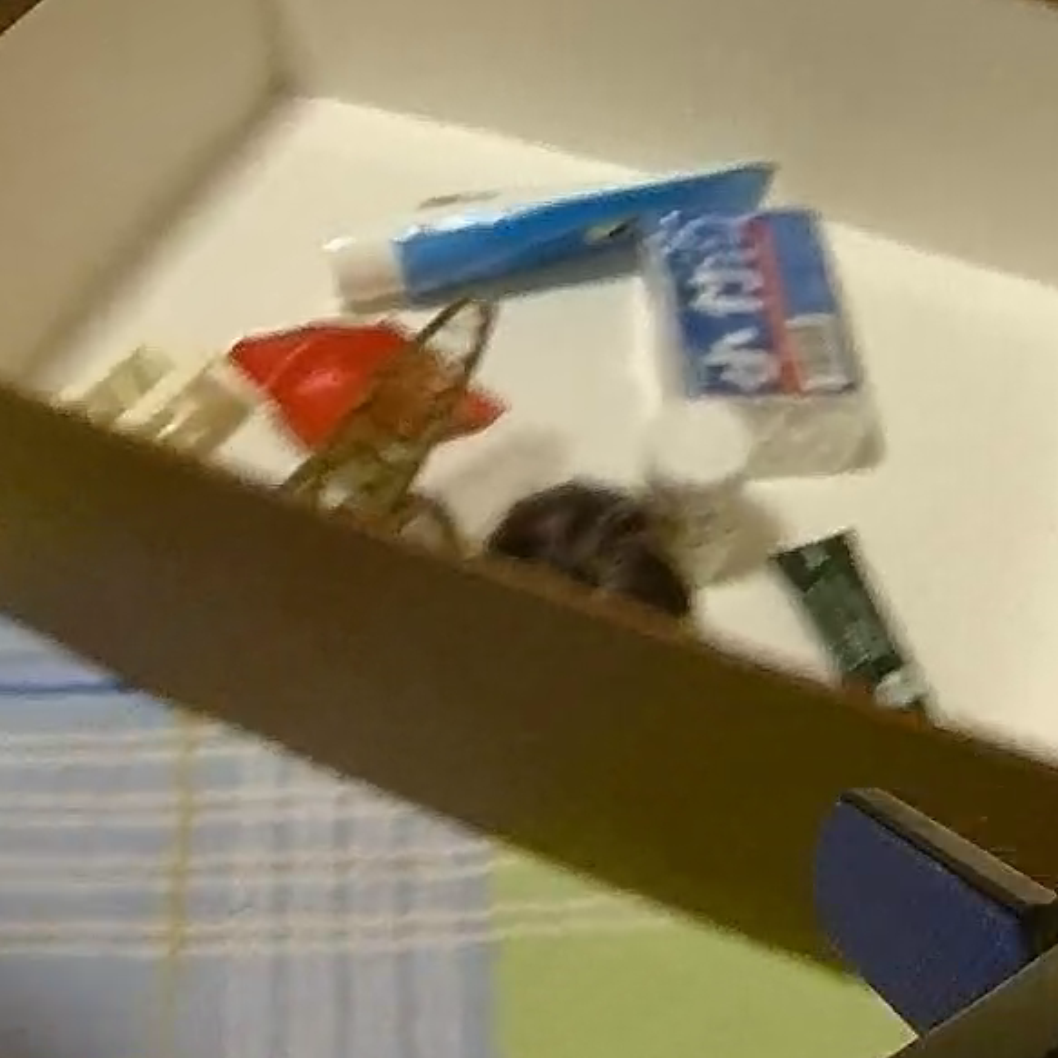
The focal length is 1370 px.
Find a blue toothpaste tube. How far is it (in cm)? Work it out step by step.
Location: (492, 238)
Opposite edges: (333, 274), (770, 184)
Size in the image = √((770 - 333)² + (274 - 184)²) = 446 px
Actual size ≈ 13.7 cm
Depth = focal length · actual size / size in the image = 1370 · 13.7 / 446 = 42.1 cm
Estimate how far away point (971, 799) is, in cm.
20.0
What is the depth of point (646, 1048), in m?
0.277
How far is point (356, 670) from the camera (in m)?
0.274
